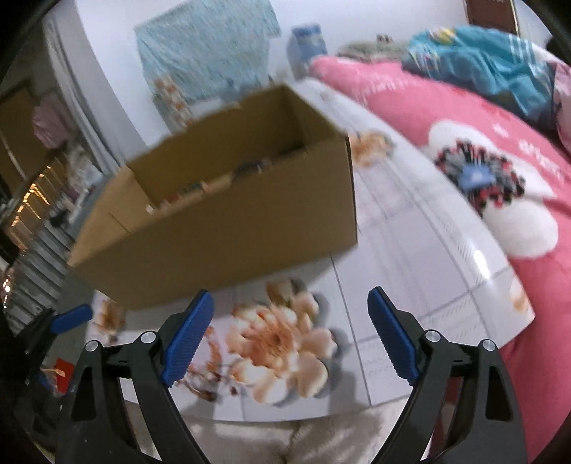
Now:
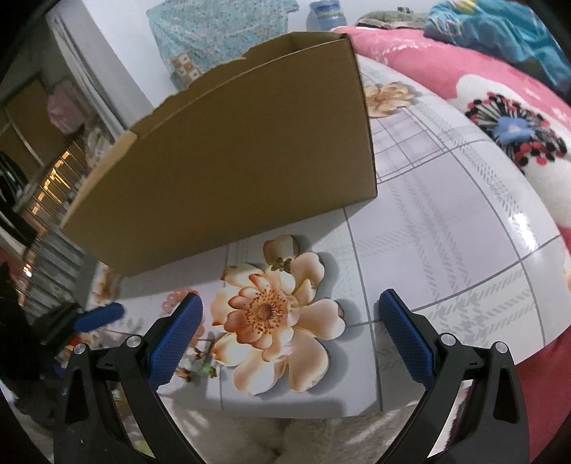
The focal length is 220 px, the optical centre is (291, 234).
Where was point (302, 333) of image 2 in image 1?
[305, 354]
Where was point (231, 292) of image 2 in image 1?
[243, 325]
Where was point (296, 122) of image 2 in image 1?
[301, 201]
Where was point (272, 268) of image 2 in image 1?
[276, 306]
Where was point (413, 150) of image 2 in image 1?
[387, 203]
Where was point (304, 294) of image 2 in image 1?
[304, 325]
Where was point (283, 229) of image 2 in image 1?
[281, 273]
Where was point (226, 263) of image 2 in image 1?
[234, 302]
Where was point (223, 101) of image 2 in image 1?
[248, 186]
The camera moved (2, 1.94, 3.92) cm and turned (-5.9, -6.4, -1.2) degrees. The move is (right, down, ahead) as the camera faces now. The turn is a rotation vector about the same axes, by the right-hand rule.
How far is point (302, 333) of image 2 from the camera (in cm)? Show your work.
Match in image 1: (305, 354)
Lens distortion: too large to triangulate
Depth ≈ 12.0 cm
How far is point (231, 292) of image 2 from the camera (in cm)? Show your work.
Match in image 1: (243, 325)
Lens distortion: too large to triangulate
Depth ≈ 15.4 cm
